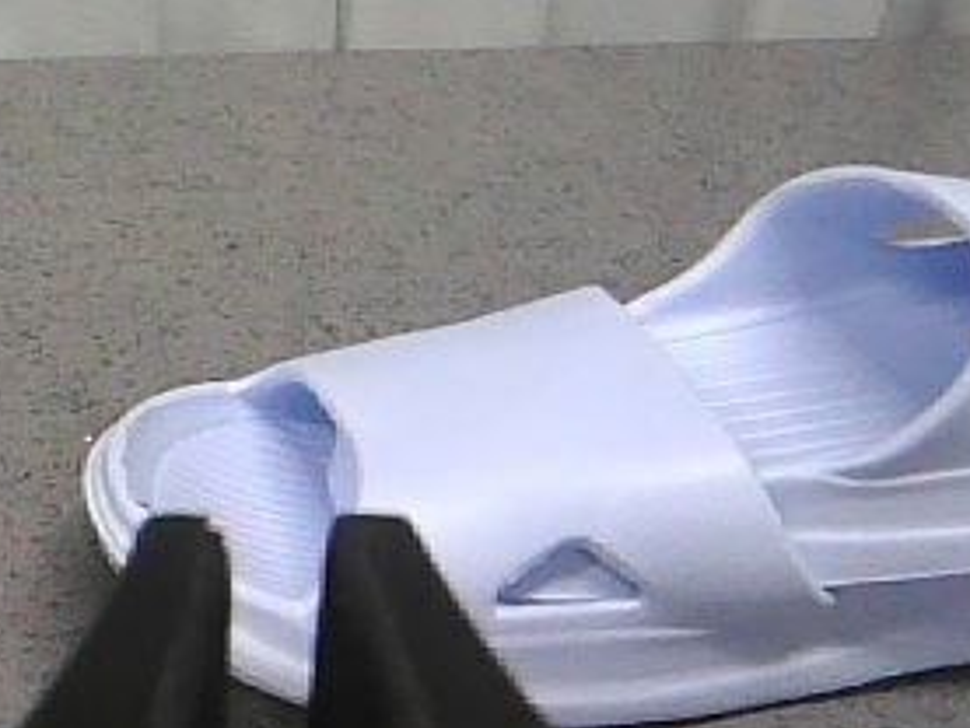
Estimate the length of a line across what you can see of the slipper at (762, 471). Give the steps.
Physical span ≈ 10.4 cm
Opposite edges: (718, 245), (806, 692)
Span in pixels = √((806 − 718)² + (692 − 245)²) = 456 px
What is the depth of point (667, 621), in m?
0.330
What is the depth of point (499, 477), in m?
0.330
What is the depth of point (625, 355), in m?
0.361
